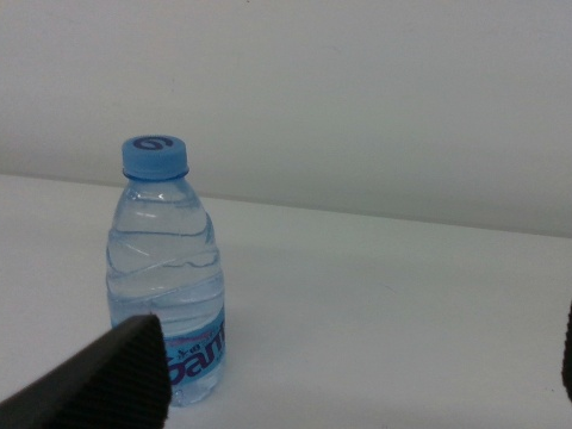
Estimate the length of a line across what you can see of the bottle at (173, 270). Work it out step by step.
Actual span ≈ 6.1 cm
Endpoints: (107, 272), (220, 270)
Span in the image = √((220 - 107)² + (272 - 270)²) = 113 px
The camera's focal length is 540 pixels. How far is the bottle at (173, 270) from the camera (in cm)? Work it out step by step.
Depth = focal length · actual span / span in the image = 540 · 6.1 / 113 = 29.2 cm
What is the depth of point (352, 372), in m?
0.37
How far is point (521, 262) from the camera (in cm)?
53.5
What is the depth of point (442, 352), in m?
0.40
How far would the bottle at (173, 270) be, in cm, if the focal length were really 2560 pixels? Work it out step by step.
Depth = focal length · actual span / span in the image = 2560 · 6.1 / 113 = 138.2 cm
